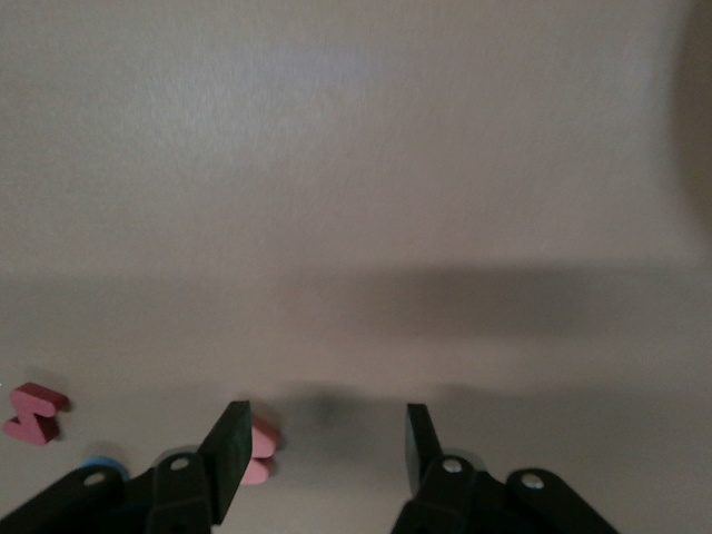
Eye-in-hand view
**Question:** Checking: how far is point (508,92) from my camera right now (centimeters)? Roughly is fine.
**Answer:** The camera is 17 centimeters from point (508,92).

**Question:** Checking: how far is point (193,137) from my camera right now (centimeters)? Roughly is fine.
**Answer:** The camera is 18 centimeters from point (193,137).

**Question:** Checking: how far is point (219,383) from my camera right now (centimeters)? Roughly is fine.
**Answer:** The camera is 19 centimeters from point (219,383).

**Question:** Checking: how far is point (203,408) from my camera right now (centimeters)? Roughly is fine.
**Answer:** The camera is 20 centimeters from point (203,408).

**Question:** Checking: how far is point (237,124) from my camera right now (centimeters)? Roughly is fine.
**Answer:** The camera is 18 centimeters from point (237,124).

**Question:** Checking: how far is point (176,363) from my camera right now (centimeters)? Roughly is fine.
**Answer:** The camera is 19 centimeters from point (176,363).

